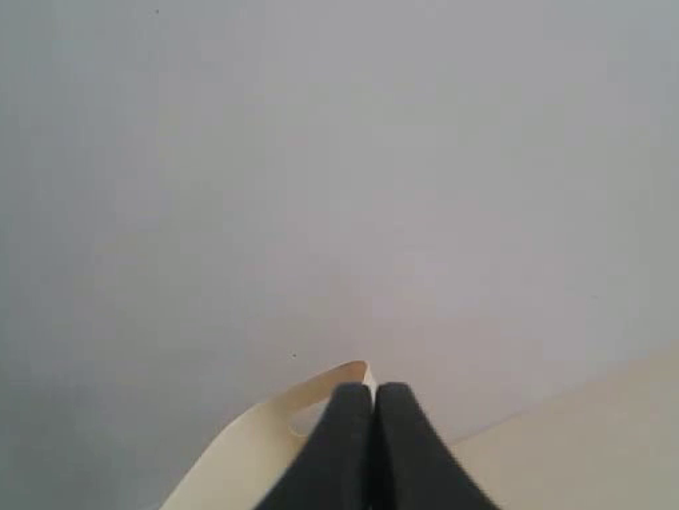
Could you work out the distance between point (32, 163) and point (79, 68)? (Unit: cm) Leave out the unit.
11
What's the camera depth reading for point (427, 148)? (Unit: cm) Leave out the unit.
62
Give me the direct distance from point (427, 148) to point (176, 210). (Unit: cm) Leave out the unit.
26
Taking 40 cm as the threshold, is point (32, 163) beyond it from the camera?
yes
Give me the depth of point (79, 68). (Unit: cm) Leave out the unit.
65
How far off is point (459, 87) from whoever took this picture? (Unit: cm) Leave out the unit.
60
